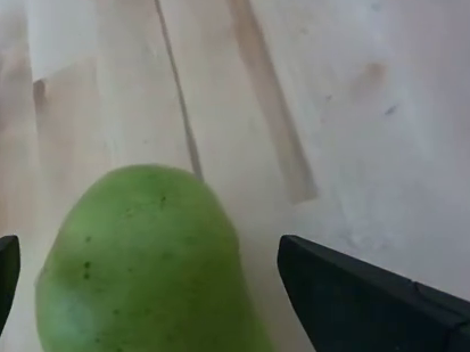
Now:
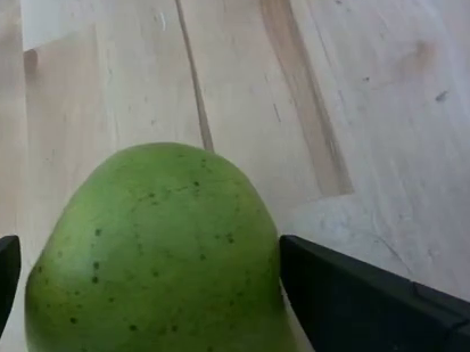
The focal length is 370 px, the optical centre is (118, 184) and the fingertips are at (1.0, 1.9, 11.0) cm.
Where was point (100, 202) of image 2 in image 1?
[89, 215]
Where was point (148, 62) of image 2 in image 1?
[140, 89]
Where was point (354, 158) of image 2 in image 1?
[319, 166]
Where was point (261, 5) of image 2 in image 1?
[237, 36]
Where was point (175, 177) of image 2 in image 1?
[146, 194]
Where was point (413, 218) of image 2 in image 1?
[370, 218]
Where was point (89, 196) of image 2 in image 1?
[81, 211]
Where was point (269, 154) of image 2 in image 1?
[247, 165]
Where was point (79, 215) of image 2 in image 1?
[73, 226]
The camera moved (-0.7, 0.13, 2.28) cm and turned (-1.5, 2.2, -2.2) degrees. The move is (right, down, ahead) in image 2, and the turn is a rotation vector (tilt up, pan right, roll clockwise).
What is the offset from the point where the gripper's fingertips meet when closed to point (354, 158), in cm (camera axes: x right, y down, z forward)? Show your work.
In image 1: (319, 166)
Lens distortion: small
Corrected for the turn = (319, 166) rotated by (1.5, -2.2, 2.2) degrees = (302, 164)
Parallax in x = 302 - 354 = -52 px
Pixels from centre = 302 - 118 = 184 px
Depth = (focal length * move right - pixels from centre * move ahead) / parallax = (370 * (-0.7) - 184 * 2.28) / (-52) = (-259 - 419.52) / (-52) = -678.52 / (-52) = 13.0 cm
Right of the camera = (x - centre x) * depth / focal length = (354 - 118) * 13.0 / 370 = 8.3 cm
Down from the camera = (y - centre y) * depth / focal length = (158 - 184) * 13.0 / 370 = -0.9 cm
Offset = (right, down, depth) - fingertips = (8.3, -0.9, 13.0) - (1.0, 1.9, 11.0) = (7.3, -2.8, 2.0) cm
Would the fingertips close on that exact spot? no
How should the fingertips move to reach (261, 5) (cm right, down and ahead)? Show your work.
In image 1: (237, 36)
Lens distortion: small
Corrected for the turn = (237, 36) rotated by (1.5, -2.2, 2.2) degrees = (228, 31)
Parallax in x = 228 - 261 = -33 px
Pixels from centre = 228 - 118 = 110 px
Depth = (focal length * move right - pixels from centre * move ahead) / parallax = (370 * (-0.7) - 110 * 2.28) / (-33) = (-259 - 250.8) / (-33) = -509.8 / (-33) = 15.4 cm
Right of the camera = (x - centre x) * depth / focal length = (261 - 118) * 15.4 / 370 = 6.0 cm
Down from the camera = (y - centre y) * depth / focal length = (5 - 184) * 15.4 / 370 = -7.5 cm
Offset = (right, down, depth) - fingertips = (6.0, -7.5, 15.4) - (1.0, 1.9, 11.0) = (5.0, -9.4, 4.4) cm
Would the fingertips close on that exact spot? no
